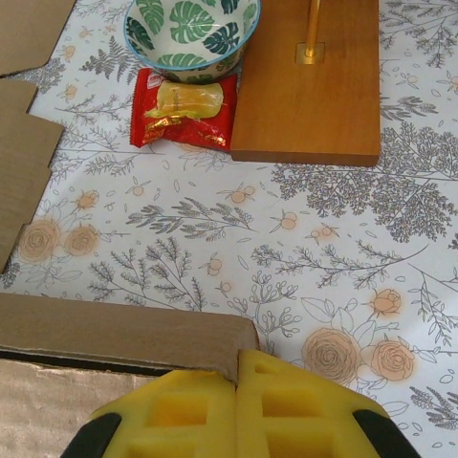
forward distance from the gripper tips along the gripper's axis to the leaf-patterned bowl at pixel <191, 39> (m) = 0.349
the box at pixel <21, 345> lateral position vs fingertips (m; count right as positive) = -0.049
camera-to-red snack packet at pixel <181, 113> distance (m) = 0.324
the red snack packet at pixel <181, 113> horizontal side vs hand = left
in-hand camera vertical offset from the gripper's centerline to the red snack packet at pixel <181, 113> (m; count down as positive) = -0.025
the leaf-patterned bowl at pixel <191, 39> L/R of the fingertips = left
